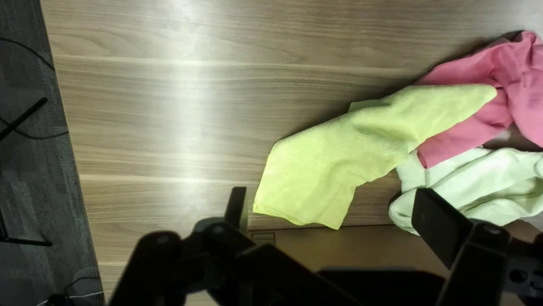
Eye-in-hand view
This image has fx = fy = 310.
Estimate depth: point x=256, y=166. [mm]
468 mm
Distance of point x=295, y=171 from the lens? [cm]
45.9 cm
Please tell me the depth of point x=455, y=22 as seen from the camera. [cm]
39.7 cm
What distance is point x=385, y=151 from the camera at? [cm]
39.3 cm
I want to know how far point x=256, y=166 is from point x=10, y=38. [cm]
115.8 cm
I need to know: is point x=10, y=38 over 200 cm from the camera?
no
